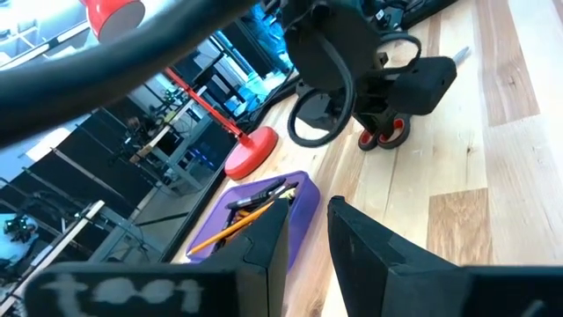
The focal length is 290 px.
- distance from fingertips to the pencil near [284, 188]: 28.3 centimeters
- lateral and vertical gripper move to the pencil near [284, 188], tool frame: left by 0.9 centimeters, down by 11.4 centimeters
